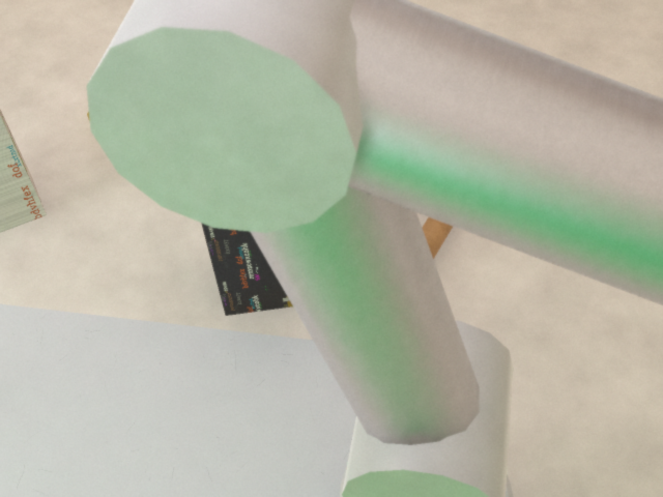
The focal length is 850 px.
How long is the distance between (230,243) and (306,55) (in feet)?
1.427

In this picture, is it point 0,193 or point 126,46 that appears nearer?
point 126,46

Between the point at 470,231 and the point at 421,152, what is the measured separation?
0.156 ft

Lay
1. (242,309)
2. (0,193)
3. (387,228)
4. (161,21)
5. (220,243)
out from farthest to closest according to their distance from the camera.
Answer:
(0,193), (242,309), (220,243), (387,228), (161,21)

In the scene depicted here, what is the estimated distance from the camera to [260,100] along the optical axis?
0.276 meters

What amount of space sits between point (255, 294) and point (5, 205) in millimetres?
275

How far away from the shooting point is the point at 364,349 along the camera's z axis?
1.340ft

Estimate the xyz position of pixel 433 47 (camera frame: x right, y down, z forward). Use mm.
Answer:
(36, -70, 294)

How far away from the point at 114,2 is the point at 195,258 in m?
0.456

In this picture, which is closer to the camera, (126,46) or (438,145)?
(126,46)

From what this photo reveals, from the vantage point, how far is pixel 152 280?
797 millimetres

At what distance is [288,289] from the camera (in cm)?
39.5

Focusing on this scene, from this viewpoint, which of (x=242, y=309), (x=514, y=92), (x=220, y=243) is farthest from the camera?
(x=242, y=309)

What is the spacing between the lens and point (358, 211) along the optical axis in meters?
0.349

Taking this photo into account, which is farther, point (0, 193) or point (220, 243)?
point (0, 193)

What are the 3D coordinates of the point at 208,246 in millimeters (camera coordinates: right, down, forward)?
(-100, -1, 690)

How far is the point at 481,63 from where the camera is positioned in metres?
0.295

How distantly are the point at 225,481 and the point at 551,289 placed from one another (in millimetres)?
334

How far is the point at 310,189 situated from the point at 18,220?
24.42 inches

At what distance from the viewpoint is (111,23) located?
1.064 meters

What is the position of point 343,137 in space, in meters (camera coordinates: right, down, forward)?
(0.004, -0.037, 0.281)

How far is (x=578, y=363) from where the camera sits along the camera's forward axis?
2.346ft

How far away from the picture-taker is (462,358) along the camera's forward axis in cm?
46.4
